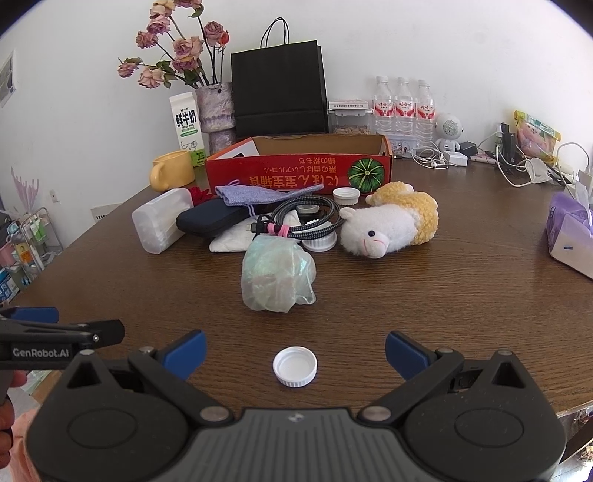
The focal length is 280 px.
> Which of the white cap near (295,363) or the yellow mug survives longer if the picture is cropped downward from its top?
the white cap
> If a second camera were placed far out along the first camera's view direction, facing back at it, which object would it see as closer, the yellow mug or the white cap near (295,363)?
the yellow mug
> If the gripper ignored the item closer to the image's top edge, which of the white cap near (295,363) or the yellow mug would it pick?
the white cap
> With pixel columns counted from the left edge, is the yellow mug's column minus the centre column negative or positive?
negative
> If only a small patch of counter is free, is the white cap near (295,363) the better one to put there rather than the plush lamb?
yes
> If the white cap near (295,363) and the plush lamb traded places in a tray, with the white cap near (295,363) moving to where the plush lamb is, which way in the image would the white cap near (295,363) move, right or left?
right
